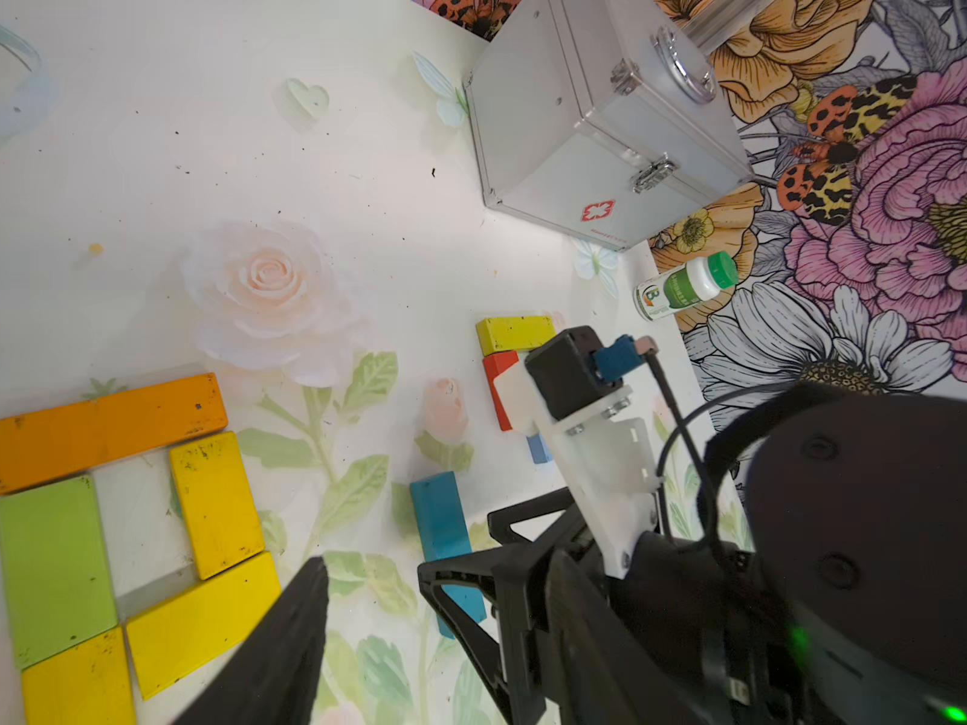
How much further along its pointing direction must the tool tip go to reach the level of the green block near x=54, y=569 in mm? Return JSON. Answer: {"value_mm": 47}
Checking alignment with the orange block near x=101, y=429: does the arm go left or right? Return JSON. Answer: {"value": "left"}
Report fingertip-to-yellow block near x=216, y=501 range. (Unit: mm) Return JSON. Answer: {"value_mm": 155}
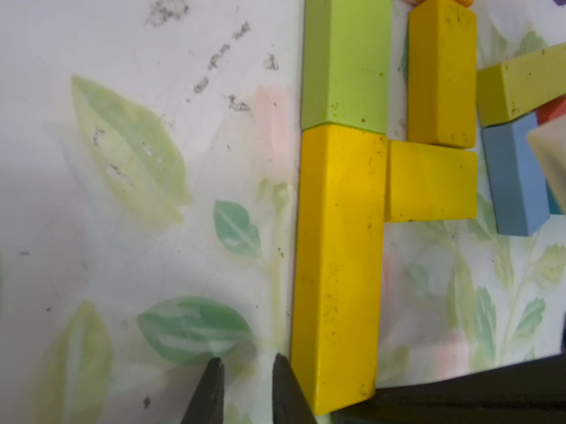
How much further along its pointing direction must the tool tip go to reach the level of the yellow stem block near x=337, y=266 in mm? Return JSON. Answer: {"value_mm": 19}
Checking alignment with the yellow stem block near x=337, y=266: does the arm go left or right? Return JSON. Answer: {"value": "right"}
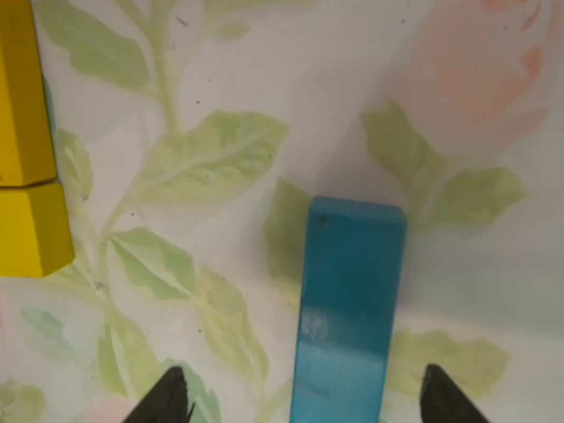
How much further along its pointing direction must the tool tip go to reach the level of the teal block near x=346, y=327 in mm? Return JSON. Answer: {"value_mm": 14}
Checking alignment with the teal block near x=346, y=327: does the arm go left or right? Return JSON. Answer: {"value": "right"}
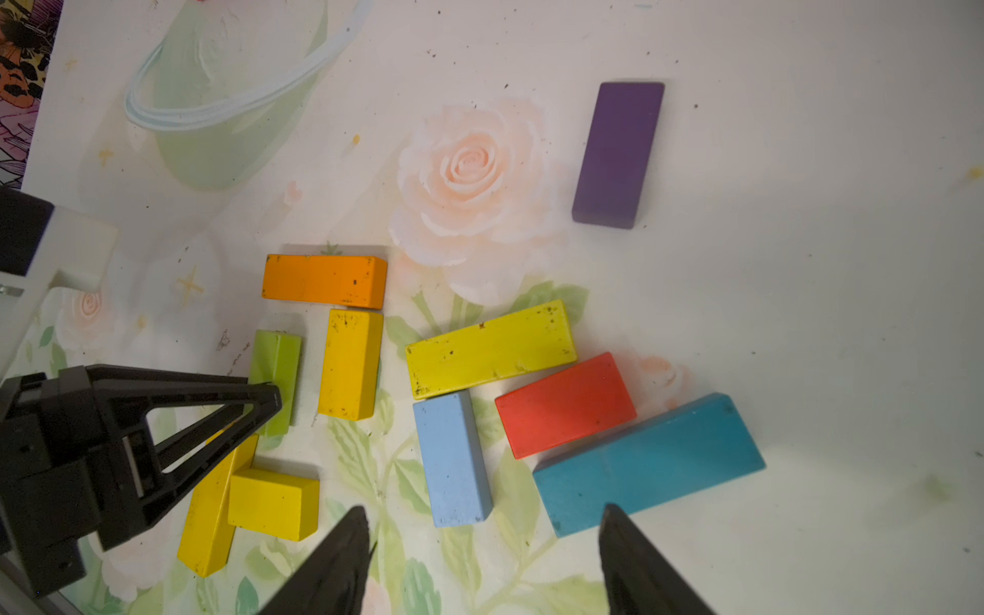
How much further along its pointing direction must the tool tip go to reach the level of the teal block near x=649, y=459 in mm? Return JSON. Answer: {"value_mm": 45}
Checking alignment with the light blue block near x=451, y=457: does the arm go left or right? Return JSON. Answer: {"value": "left"}
